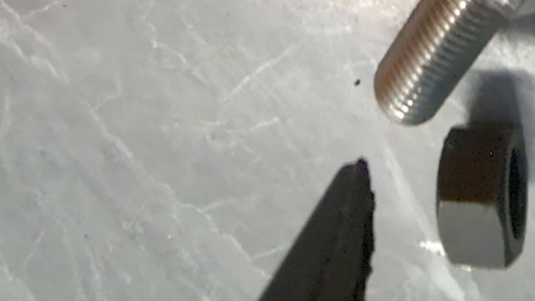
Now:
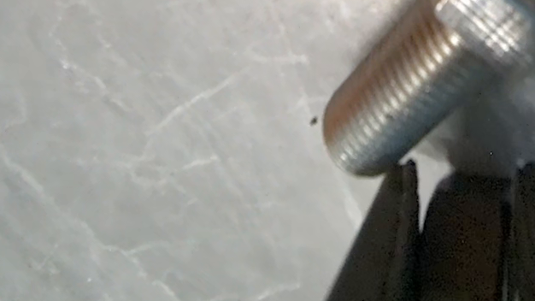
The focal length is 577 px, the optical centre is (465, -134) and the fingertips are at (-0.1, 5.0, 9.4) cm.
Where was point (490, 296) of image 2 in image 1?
[495, 202]
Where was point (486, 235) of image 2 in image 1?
[495, 164]
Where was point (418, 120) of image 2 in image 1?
[447, 68]
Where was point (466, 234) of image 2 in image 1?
[477, 165]
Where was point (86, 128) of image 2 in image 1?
[171, 99]
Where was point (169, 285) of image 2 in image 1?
[237, 238]
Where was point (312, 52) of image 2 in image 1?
[355, 23]
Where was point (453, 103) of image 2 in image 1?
[473, 49]
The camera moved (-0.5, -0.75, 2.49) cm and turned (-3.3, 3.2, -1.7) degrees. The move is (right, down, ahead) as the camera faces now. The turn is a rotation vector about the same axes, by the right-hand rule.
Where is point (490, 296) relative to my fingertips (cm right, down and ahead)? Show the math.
Same point in image 1: (495, 202)
Lens distortion: small
With the camera's turn undone = (495, 202) rotated by (3.3, -3.2, 1.7) degrees = (453, 159)
Parallax in y = 159 − 296 = -137 px
Pixels from centre = 159 − (-134) = 293 px
Depth = (focal length × move down − pixels from centre × move ahead) / parallax = (577 × (-0.75) − 293 × 2.49) / (-137) = (-432.75 − 729.57) / (-137) = -1162.32 / (-137) = 8.5 cm
Right of the camera ≈ 0.4 cm
Down from the camera ≈ 5.9 cm
Offset = (right, down, depth) − fingertips = (0.4, 5.9, 8.5) − (-0.1, 5.0, 9.4) = (0.5, 0.9, -0.9) cm
Would closing now pinch that exact spot? yes
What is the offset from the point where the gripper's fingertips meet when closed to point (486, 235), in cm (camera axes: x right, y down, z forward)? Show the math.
Same point in image 1: (495, 164)
Lens distortion: small
With the camera's turn undone = (495, 164) rotated by (3.3, -3.2, 1.7) degrees = (454, 123)
Parallax in y = 123 − 235 = -112 px
Pixels from centre = 123 − (-134) = 257 px
Depth = (focal length × move down − pixels from centre × move ahead) / parallax = (577 × (-0.75) − 257 × 2.49) / (-112) = (-432.75 − 639.93) / (-112) = -1072.68 / (-112) = 9.6 cm
Right of the camera ≈ 0.3 cm
Down from the camera ≈ 5.7 cm
Offset = (right, down, depth) − fingertips = (0.3, 5.7, 9.6) − (-0.1, 5.0, 9.4) = (0.4, 0.7, 0.2) cm
Would closing now pinch that exact spot? yes
